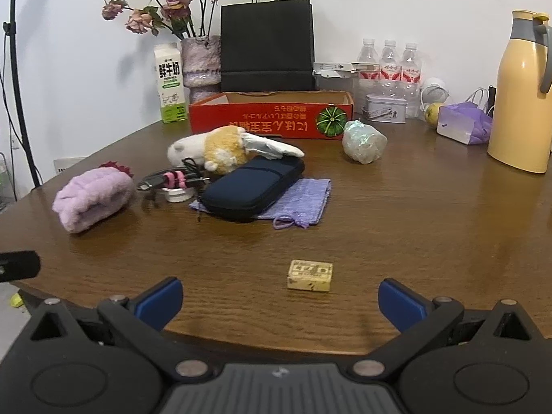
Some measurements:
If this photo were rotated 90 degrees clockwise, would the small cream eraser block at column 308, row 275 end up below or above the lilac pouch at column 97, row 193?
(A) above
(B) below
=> B
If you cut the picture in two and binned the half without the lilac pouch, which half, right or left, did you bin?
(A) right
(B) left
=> A
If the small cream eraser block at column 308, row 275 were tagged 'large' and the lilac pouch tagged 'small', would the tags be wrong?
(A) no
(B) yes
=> B
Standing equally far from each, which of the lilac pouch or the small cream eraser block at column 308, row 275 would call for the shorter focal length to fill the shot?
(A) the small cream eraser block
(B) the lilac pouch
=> B
